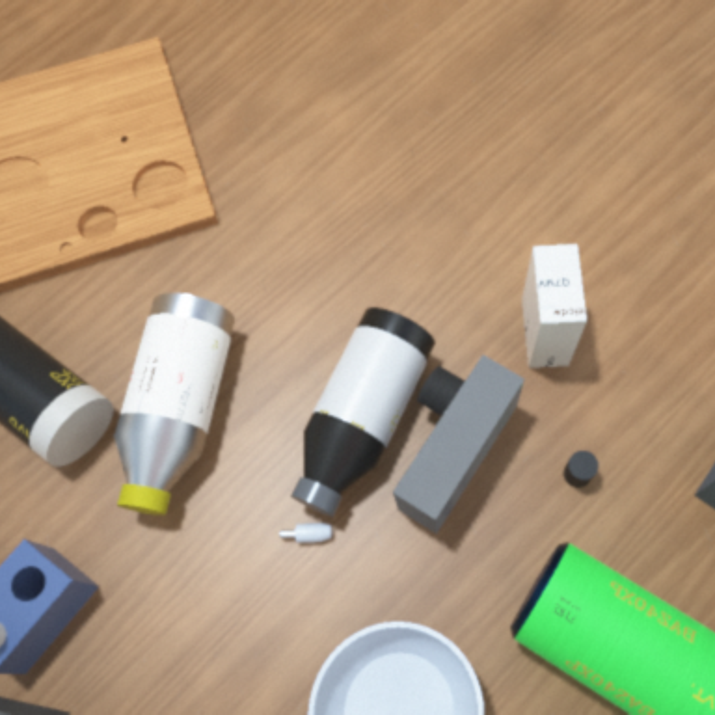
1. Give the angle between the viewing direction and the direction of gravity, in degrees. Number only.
20
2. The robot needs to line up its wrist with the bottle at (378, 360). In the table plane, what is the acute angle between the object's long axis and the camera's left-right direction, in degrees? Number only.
64
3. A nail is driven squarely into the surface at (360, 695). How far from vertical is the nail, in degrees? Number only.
1
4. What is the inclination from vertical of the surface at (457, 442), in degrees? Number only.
90
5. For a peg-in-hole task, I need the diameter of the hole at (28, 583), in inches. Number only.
0.8
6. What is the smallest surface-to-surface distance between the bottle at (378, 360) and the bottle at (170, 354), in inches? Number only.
2.5
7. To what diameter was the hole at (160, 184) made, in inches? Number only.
1.6
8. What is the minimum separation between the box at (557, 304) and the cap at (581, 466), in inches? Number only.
2.6
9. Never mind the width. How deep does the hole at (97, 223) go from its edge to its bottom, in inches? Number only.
0.4
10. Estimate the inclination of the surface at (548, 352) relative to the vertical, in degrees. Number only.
0
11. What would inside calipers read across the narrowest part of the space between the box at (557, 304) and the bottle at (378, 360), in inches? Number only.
2.5
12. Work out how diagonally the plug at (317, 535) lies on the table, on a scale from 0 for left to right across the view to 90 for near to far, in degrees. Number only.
1
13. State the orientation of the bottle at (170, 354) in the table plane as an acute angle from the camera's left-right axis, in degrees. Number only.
80
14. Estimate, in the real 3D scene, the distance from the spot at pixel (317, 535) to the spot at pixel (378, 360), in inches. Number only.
4.7
